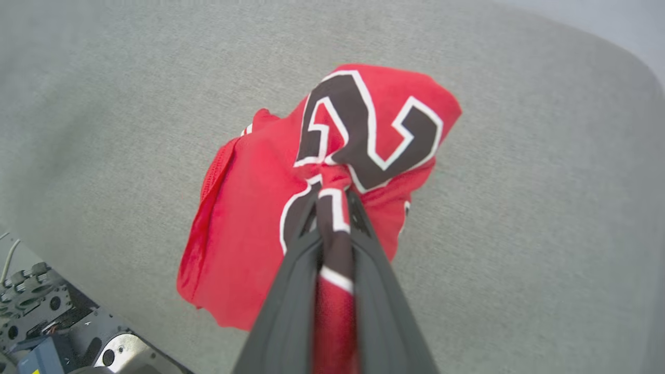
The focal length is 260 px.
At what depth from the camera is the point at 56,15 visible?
342 mm

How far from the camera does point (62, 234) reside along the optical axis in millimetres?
256

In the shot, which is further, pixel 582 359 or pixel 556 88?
pixel 556 88

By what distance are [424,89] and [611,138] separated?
0.931ft

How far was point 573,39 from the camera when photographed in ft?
0.92

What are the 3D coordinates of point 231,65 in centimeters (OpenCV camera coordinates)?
(-11.0, -13.3, 28.0)

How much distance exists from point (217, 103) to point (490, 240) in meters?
0.29

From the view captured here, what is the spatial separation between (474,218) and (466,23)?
0.23 meters

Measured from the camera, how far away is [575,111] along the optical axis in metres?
0.25

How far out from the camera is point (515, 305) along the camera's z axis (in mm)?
204

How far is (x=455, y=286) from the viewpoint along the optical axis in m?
0.21

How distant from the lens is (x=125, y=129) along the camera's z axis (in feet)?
0.89

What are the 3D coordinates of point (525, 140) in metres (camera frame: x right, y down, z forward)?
(0.188, -0.042, 0.238)

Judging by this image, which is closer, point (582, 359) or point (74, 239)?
point (582, 359)

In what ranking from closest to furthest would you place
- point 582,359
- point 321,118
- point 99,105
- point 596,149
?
point 321,118 < point 582,359 < point 596,149 < point 99,105

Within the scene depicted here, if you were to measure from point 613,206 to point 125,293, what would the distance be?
47.2 centimetres

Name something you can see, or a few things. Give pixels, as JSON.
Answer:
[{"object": "garment", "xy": [249, 218]}]

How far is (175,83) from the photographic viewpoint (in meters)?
0.28
